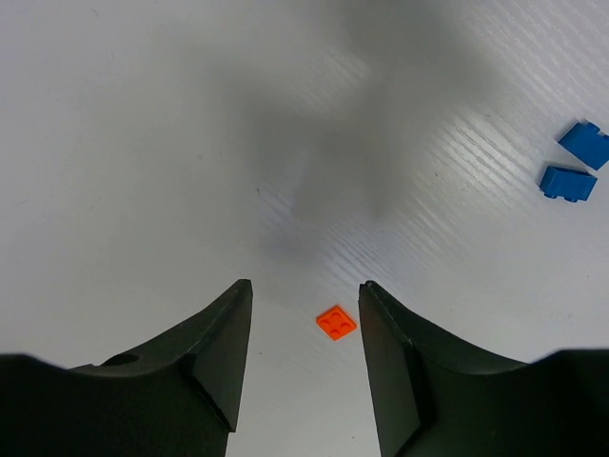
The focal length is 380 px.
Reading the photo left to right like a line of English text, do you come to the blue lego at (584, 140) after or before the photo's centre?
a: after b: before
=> a
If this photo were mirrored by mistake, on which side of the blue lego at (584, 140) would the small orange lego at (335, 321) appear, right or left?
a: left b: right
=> b
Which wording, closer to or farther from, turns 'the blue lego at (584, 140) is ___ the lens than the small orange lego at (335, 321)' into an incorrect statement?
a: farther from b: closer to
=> a
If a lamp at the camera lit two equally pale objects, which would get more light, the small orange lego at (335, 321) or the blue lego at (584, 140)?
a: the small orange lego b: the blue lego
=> b
